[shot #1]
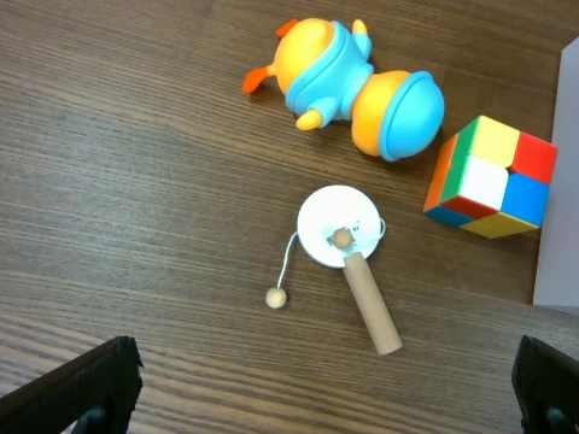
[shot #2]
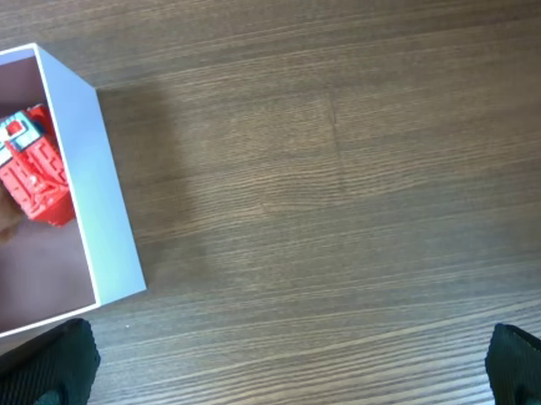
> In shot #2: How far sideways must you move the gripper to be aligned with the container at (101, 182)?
left by 15.5 cm
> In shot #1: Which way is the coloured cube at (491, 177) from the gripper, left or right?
right
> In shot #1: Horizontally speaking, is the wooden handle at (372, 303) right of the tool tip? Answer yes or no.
yes
